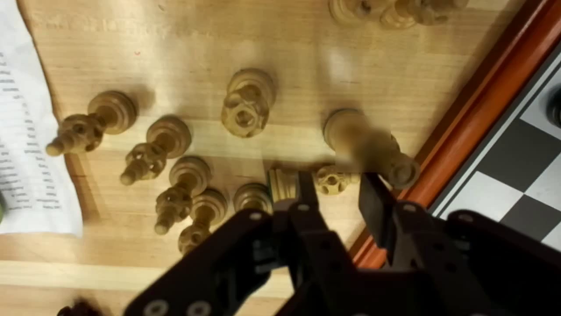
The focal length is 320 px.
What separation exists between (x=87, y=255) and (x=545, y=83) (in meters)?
0.340

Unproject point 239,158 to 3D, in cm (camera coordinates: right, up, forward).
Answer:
(-2.9, 0.0, 22.6)

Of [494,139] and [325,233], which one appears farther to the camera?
[494,139]

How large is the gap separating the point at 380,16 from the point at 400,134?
78 mm

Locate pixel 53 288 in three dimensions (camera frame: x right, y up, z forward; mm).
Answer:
(-193, -110, 273)

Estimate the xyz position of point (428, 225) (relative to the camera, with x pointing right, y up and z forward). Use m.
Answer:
(0.052, -0.024, 0.113)

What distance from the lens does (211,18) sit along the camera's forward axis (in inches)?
7.53

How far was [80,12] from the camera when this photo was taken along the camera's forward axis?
0.190m

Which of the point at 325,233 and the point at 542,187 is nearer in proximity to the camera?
the point at 325,233

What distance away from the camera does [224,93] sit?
208mm

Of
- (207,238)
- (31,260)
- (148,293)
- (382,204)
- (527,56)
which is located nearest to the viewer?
(148,293)

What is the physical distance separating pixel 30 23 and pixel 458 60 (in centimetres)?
26.0

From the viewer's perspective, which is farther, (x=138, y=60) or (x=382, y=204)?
(x=138, y=60)

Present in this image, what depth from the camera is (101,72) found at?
203 mm

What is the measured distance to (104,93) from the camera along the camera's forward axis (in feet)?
0.670

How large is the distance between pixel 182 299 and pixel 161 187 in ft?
0.547

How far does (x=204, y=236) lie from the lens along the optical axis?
7.79 inches

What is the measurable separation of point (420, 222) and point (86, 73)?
0.684 feet

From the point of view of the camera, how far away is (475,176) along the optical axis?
0.209m

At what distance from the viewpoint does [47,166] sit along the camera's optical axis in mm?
226

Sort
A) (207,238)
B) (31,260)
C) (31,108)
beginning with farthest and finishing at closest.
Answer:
(31,260) > (31,108) > (207,238)

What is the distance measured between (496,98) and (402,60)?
0.192 feet

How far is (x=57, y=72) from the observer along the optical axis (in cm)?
20.3
